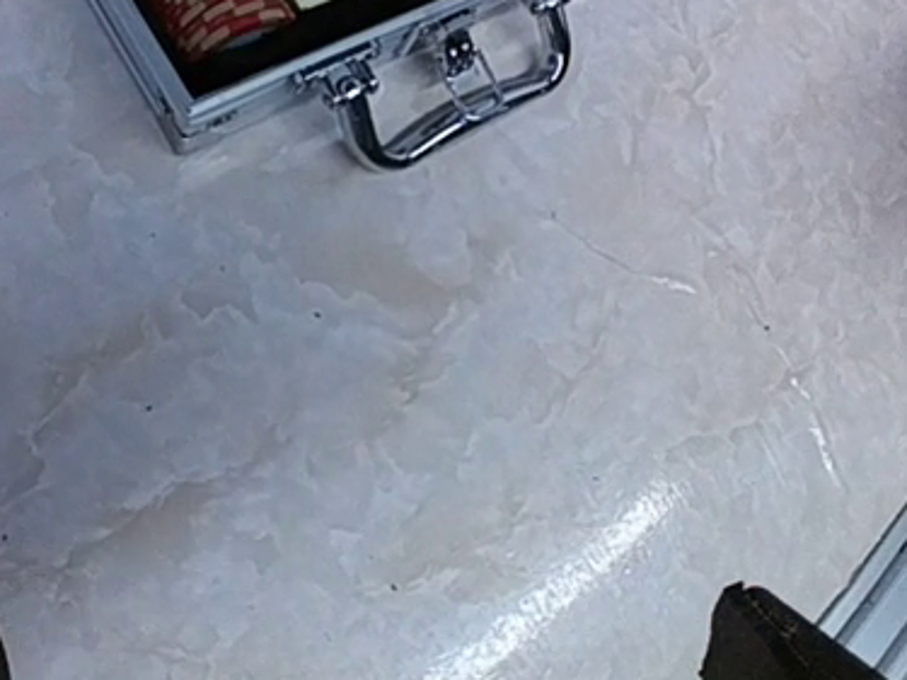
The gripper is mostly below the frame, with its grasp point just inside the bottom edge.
the case handle along-axis offset from the fingertips: 23.4 cm
the case handle lateral offset from the gripper axis: 4.9 cm right
